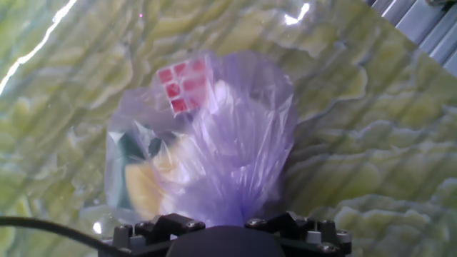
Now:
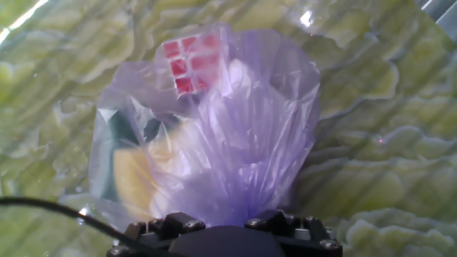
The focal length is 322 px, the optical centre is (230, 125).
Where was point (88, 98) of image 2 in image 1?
[97, 122]
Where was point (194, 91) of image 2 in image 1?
[188, 110]
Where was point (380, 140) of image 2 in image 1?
[356, 135]
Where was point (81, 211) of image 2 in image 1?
[99, 221]
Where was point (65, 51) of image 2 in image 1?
[73, 82]
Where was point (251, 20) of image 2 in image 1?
[233, 40]
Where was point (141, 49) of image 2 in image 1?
[139, 75]
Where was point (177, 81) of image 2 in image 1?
[172, 102]
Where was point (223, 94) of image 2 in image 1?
[211, 112]
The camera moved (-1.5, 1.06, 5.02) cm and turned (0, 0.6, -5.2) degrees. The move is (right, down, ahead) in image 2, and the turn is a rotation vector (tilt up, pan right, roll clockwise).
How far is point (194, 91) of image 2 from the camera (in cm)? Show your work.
Same point in image 1: (188, 110)
Lens distortion: small
With the camera's turn undone = (188, 110) rotated by (0, -0.6, 5.2) degrees = (186, 106)
Disparity in y = 106 - 91 = 15 px
Pixels from centre = 106 - 125 = -19 px
Depth = (focal length × move down - pixels from centre × move ahead) / disparity = (322 × 1.06 - (-19) × 5.02) / 15 = (341.32 - (-95.38)) / 15 = 436.7 / 15 = 29.1 cm
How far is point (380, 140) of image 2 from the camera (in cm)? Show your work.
Same point in image 1: (356, 135)
Lens distortion: small
With the camera's turn undone = (356, 135) rotated by (0, -0.6, 5.2) degrees = (351, 146)
Disparity in x = 351 - 380 = -29 px
Pixels from centre = 351 - 230 = 121 px
Depth = (focal length × move right - pixels from centre × move ahead) / disparity = (322 × (-1.5) - 121 × 5.02) / (-29) = (-483 - 607.42) / (-29) = -1090.42 / (-29) = 37.6 cm
